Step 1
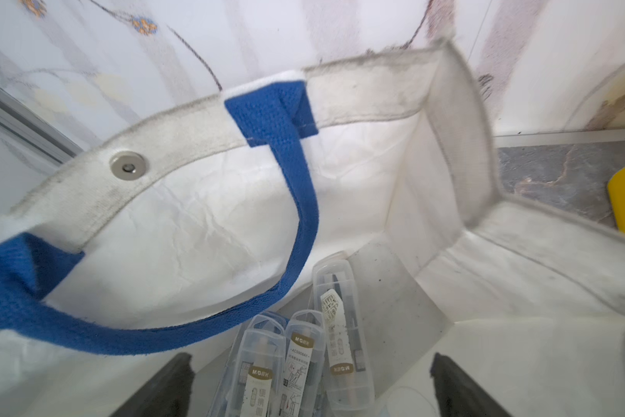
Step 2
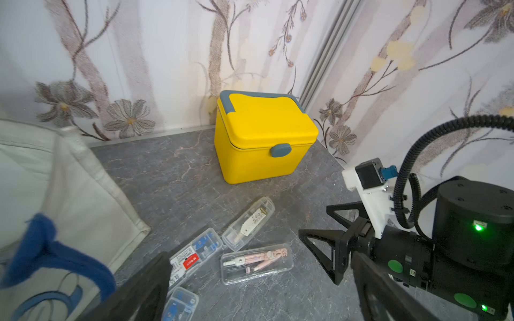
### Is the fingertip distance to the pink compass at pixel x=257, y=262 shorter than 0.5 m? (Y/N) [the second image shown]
Y

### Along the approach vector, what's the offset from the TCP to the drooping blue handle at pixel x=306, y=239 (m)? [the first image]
Something like 0.115 m.

